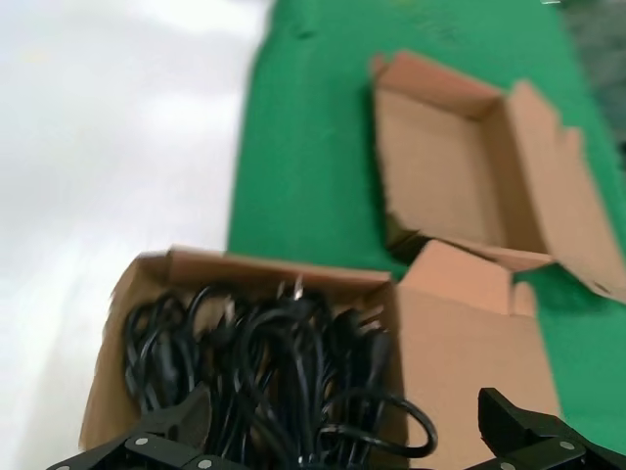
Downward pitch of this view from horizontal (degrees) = 57
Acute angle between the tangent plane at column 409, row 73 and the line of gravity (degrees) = 8
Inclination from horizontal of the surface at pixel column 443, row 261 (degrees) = 30
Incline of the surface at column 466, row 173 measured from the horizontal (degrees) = 2
